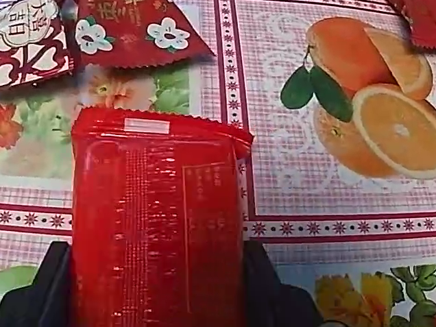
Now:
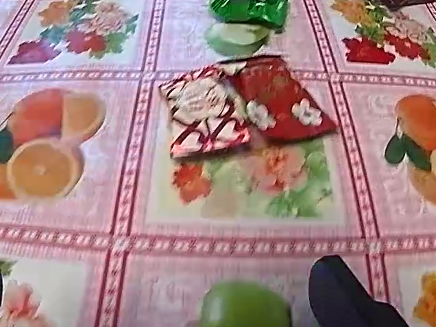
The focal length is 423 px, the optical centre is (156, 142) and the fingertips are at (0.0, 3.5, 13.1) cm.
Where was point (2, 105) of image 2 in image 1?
out of view
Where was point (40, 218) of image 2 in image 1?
out of view
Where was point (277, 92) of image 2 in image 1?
[127, 8]
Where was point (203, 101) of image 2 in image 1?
[27, 23]
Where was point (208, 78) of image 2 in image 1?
out of view
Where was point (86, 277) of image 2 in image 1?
out of view
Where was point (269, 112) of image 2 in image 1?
[108, 32]
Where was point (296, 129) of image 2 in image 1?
[145, 55]
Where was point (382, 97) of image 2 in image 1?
[289, 18]
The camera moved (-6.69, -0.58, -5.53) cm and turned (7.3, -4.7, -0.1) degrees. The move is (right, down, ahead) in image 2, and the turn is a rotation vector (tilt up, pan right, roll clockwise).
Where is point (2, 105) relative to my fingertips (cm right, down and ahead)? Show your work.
In image 1: out of view, so can't triangulate
Estimated depth ~ 27.1 cm
Right of the camera ~ -10.4 cm
Down from the camera ~ -2.5 cm
From the fingertips = (right, down, depth) - fingertips = (-10.4, -2.5, 27.1) - (0.0, 3.5, 13.1) = (-10.4, -6.0, 14.0) cm
Between the fingers? no
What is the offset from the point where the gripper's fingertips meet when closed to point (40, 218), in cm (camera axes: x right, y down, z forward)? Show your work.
In image 1: out of view, so can't triangulate
Estimated depth ~ 20.9 cm
Right of the camera ~ -6.0 cm
Down from the camera ~ 3.9 cm
From the fingertips = (right, down, depth) - fingertips = (-6.0, 3.9, 20.9) - (0.0, 3.5, 13.1) = (-6.0, 0.4, 7.8) cm
Between the fingers? no
